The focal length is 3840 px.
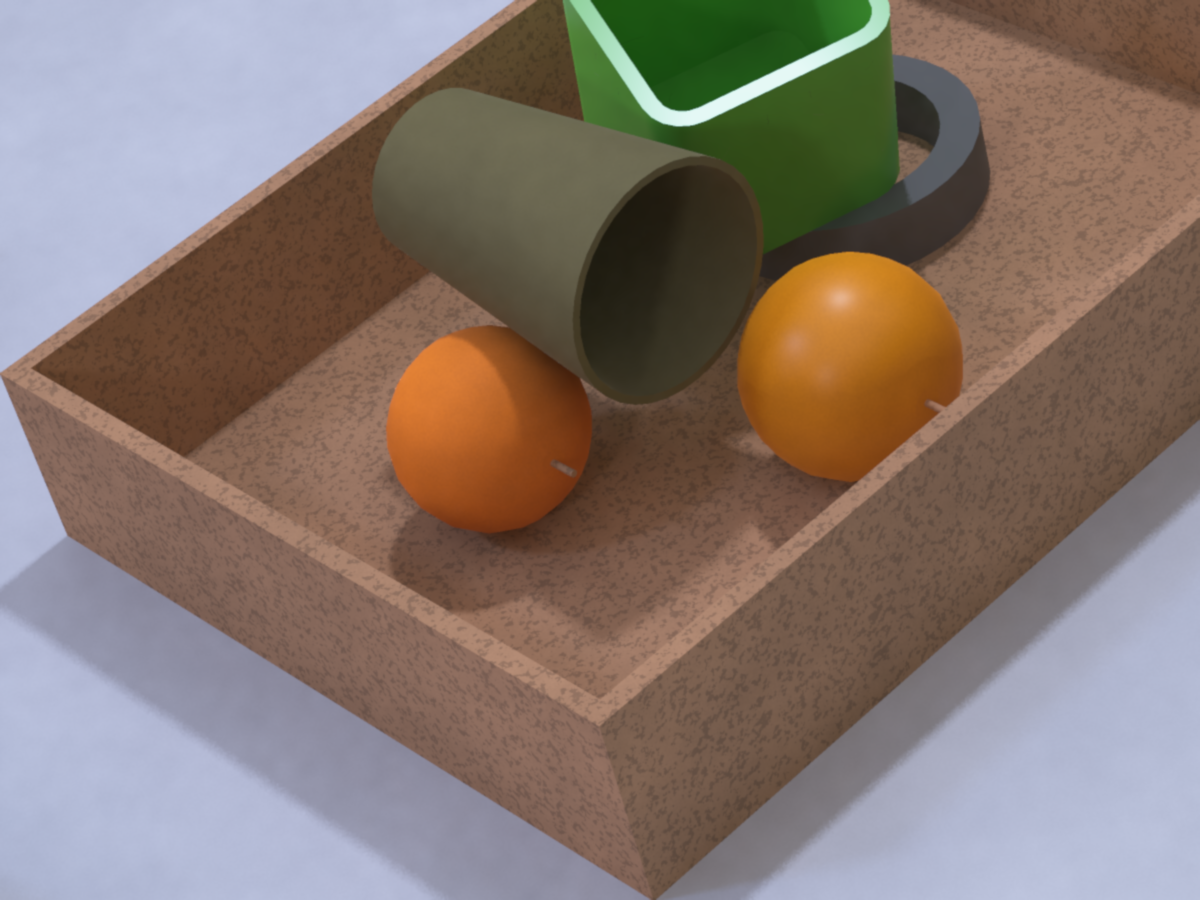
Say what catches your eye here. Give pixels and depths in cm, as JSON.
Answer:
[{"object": "cup", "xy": [545, 220], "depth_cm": 121.6}]

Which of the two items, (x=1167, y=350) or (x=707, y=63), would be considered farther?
(x=707, y=63)

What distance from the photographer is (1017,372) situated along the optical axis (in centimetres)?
118.0

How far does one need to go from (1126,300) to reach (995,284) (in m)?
0.128

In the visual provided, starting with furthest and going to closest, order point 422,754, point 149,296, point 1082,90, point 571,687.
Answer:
1. point 1082,90
2. point 149,296
3. point 422,754
4. point 571,687

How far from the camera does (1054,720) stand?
3.837ft

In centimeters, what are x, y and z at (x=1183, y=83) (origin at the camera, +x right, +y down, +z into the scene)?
(21.1, -13.3, 139.0)

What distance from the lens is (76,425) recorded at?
1.272 meters

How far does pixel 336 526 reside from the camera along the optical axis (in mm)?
1310

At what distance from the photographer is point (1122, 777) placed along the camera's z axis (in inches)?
45.09

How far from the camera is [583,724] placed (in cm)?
111.0

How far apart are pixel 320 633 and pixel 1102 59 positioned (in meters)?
0.393

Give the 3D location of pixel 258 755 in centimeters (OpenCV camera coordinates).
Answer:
(-11.0, 9.8, 123.7)

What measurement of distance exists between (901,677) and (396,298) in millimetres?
294

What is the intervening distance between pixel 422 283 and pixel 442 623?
279mm

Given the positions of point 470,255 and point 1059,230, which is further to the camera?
point 1059,230

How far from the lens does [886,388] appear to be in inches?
48.08

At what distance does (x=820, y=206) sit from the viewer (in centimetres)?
132.8
